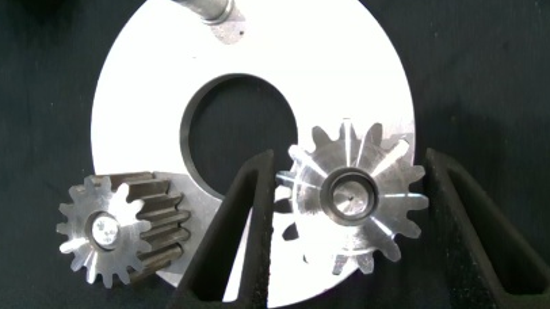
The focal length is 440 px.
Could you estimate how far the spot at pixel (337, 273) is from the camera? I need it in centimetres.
11.7 cm.
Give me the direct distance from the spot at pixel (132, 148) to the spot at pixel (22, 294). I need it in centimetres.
10.4 cm.
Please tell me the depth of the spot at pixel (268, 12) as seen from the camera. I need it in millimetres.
172 mm.
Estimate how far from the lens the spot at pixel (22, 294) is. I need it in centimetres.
22.6 cm.
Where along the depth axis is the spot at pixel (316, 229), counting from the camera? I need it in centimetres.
11.4 cm.
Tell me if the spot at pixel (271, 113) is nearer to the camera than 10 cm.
No.
